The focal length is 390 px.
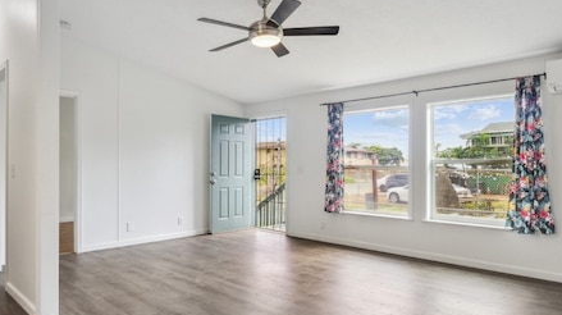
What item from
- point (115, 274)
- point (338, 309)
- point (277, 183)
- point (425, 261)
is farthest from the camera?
point (277, 183)

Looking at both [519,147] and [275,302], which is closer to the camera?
[275,302]

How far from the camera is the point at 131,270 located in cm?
438

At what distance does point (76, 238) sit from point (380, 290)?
13.3 feet

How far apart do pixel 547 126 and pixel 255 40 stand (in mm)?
3282

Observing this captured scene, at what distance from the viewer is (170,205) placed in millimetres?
6334

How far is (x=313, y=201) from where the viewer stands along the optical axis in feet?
21.3

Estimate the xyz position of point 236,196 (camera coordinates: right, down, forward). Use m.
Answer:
(-0.85, 0.73, 7.21)

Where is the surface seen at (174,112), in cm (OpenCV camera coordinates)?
(-178, -75, 643)

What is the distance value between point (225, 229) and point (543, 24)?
532cm

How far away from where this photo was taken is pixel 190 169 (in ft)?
21.8

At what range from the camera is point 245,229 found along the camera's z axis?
7314 millimetres

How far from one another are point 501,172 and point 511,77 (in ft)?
3.60

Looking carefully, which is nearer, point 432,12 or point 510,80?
point 432,12

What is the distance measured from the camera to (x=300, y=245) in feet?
19.8

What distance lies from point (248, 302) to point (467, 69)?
149 inches

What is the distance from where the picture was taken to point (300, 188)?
6.65m

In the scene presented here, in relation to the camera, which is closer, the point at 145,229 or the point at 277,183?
the point at 145,229

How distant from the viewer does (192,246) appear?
18.9ft

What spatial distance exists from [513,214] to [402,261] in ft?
4.50

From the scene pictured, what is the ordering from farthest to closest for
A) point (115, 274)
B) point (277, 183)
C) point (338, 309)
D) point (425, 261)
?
point (277, 183), point (425, 261), point (115, 274), point (338, 309)

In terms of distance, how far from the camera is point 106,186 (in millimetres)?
5529

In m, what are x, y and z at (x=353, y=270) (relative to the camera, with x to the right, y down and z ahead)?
(0.84, 1.32, 4.57)
